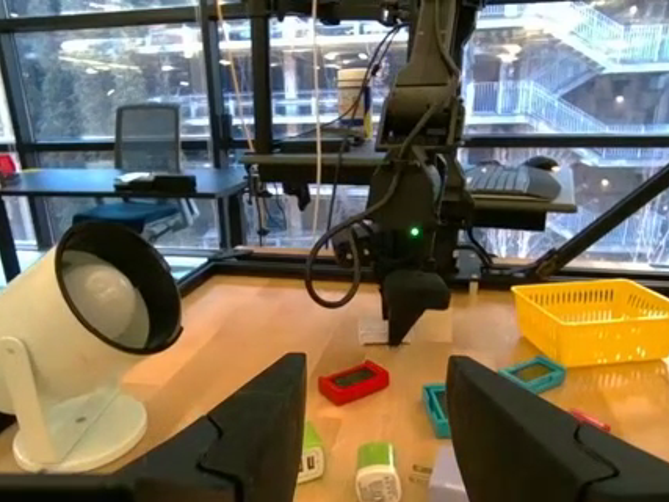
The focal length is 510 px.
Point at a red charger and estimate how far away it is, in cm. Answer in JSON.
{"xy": [345, 386], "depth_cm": 47.8}
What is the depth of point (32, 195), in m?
2.21
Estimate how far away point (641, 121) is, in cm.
279.0
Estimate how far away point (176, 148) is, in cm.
292.9
